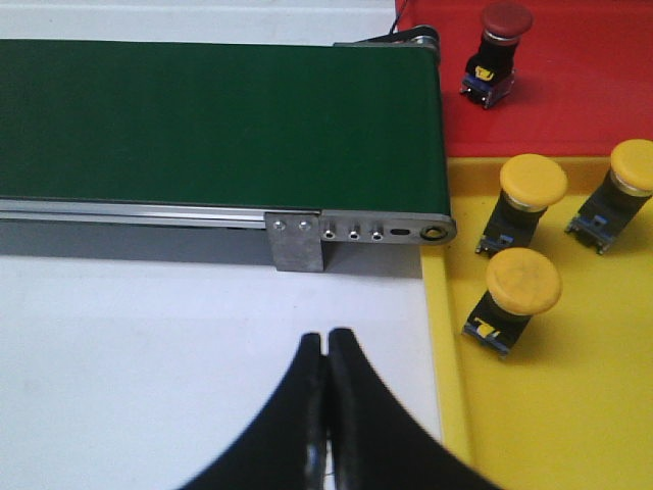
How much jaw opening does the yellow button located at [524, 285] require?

3.6 centimeters

